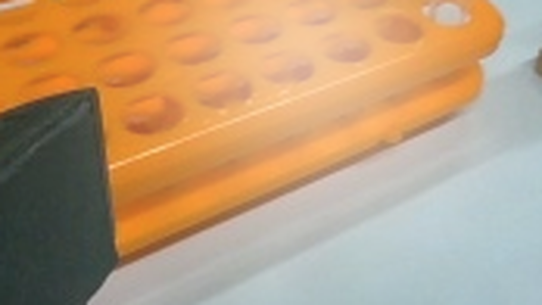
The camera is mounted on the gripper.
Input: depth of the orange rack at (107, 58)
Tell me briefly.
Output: The orange rack at (107, 58) sits about 22.3 cm away.
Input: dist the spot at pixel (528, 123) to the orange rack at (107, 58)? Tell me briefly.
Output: 16.6 cm or so.
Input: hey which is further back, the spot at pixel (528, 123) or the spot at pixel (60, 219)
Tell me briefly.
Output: The spot at pixel (528, 123), it's more distant.
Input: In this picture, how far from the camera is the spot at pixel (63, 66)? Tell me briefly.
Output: About 22.0 cm from the camera.
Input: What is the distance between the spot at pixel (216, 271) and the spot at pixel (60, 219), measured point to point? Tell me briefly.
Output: Best guess: 14.9 cm.
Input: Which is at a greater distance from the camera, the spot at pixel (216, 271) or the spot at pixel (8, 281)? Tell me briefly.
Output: Probably the spot at pixel (216, 271).
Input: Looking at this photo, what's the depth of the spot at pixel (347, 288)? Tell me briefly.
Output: It's roughly 22.2 cm from the lens.
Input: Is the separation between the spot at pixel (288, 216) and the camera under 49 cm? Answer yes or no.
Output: Yes.
